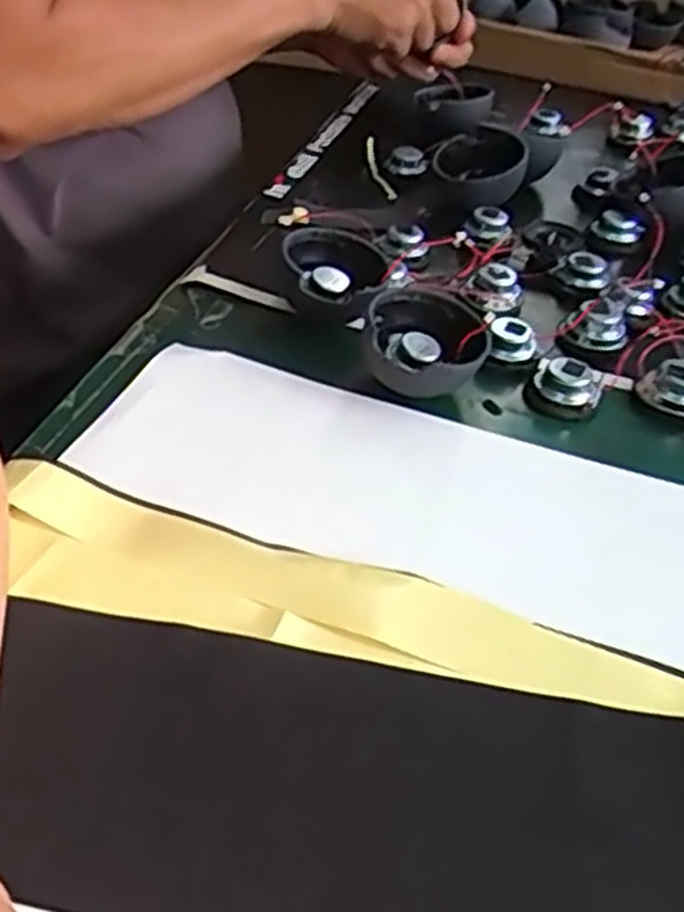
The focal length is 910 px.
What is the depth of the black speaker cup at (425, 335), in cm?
45.7
